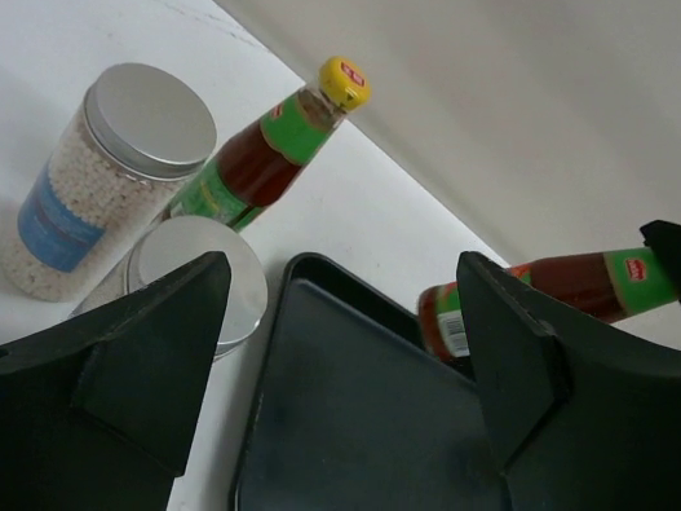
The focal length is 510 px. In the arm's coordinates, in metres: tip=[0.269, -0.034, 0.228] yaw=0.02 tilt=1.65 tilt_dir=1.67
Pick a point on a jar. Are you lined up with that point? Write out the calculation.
Jar: at (138, 136)
Where the gripper would land if lowered vertically: (63, 458)
Gap right in the image ≈ -0.057 m (measured in the arm's xy plane; from this camera angle, the point appears right of the landing spot)
Gap up in the image ≈ 0.077 m
Image right, in the arm's axes = (cos(yaw), sin(yaw)) = (cos(0.02), sin(0.02)) = (1.000, 0.020)
Image up, in the arm's axes = (-sin(yaw), cos(yaw)) = (-0.020, 1.000)
Move = gap right * image right + gap up * image up = -0.057 * (1.000, 0.020) + 0.077 * (-0.020, 1.000) = (-0.059, 0.076) m
New position = tip + move = (0.269, -0.034) + (-0.059, 0.076) = (0.210, 0.042) m
Length of the move = sqrt((-0.059)^2 + 0.076^2) = 0.096 m
Lined up (within 0.02 m)? 0.096 >= 0.02, so no
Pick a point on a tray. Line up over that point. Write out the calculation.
Tray: at (362, 423)
Where the gripper would land if lowered vertically: (63, 458)
Gap right in the image ≈ 0.210 m
Gap up in the image ≈ 0.078 m
Image right, in the arm's axes = (cos(yaw), sin(yaw)) = (cos(0.02), sin(0.02)) = (1.000, 0.020)
Image up, in the arm's axes = (-sin(yaw), cos(yaw)) = (-0.020, 1.000)
Move = gap right * image right + gap up * image up = 0.210 * (1.000, 0.020) + 0.078 * (-0.020, 1.000) = (0.208, 0.082) m
New position = tip + move = (0.269, -0.034) + (0.208, 0.082) = (0.477, 0.048) m
Length of the move = sqrt(0.208^2 + 0.082^2) = 0.224 m
Already lined up (within 0.02 m)? 0.224 >= 0.02, so no
